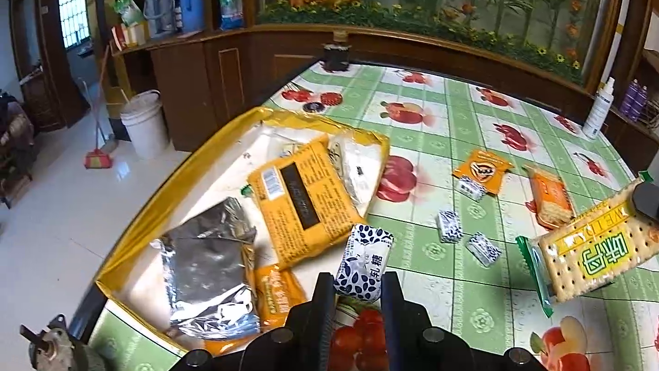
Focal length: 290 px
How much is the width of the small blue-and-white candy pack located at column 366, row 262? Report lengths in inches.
0.8 in

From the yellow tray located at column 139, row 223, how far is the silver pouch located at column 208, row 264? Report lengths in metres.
0.096 m

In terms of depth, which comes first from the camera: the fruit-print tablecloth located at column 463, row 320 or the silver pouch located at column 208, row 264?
The silver pouch

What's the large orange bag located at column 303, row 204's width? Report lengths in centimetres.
6.9 cm

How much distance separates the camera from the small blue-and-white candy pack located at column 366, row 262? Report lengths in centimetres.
12.5 cm

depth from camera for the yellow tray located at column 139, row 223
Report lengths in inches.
8.0 in

